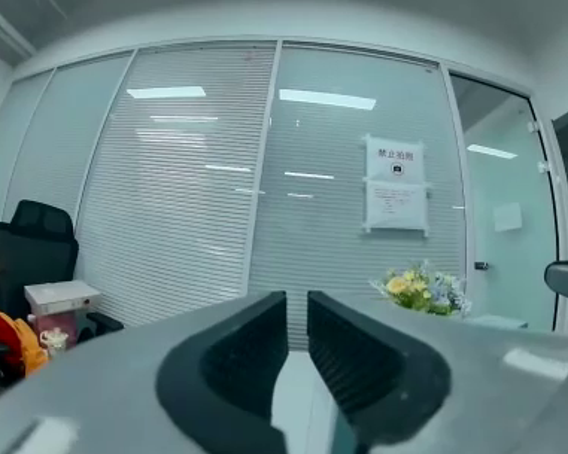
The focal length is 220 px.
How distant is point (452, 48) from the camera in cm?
102.7

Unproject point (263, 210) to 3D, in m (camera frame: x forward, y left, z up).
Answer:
(1.027, 0.096, 0.073)

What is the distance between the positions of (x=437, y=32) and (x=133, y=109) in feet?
7.177

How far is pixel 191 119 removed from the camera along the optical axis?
1.082 metres

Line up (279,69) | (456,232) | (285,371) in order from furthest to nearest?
(279,69)
(456,232)
(285,371)

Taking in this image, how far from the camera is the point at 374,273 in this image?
99.1 cm

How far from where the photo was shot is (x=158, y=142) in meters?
1.083

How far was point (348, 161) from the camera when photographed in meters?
1.024

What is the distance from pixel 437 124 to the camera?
1.016 meters

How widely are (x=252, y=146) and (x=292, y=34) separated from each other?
0.829 metres

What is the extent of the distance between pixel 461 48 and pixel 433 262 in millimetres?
1548

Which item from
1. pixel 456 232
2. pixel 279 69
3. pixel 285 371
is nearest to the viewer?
pixel 285 371

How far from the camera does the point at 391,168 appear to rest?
100.3cm

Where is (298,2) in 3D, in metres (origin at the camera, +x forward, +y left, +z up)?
(1.106, -0.092, 1.583)

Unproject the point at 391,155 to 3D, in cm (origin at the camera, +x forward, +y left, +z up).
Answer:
(100.8, -53.7, 34.3)

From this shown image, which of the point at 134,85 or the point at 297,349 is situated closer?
the point at 297,349

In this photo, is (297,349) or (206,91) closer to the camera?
(297,349)

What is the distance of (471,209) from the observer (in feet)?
3.164

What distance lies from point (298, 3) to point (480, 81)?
4.747 ft

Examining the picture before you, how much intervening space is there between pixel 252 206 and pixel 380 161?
0.657 metres

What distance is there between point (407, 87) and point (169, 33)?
168.3cm

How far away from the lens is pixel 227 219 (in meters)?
1.031
